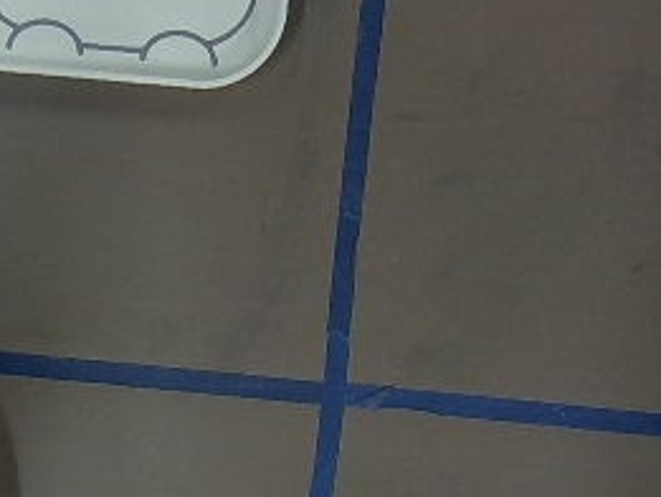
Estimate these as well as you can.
In three-dimensional space, how far apart are the surface at (388, 120) and the surface at (155, 406), in centimeters? Number only.

15.7

What's the camera's distance to the surface at (487, 224), in centimeters? Number only.

51.2

For this image, determine the depth of the surface at (538, 143). Answer in centimeters. Number only.

51.3

For the log: distance between the surface at (604, 292) and the surface at (487, 224), in centimeters? Number only.

5.8

How much distance separates the camera from the surface at (155, 406), in centimeters? Number only.

50.1

Can you estimate how far the surface at (360, 16) is from the surface at (168, 155), in centimeters? Number only.

9.9

How far away does the surface at (168, 155) sit from the point where this was shot, in centimeters? Number only.

49.9

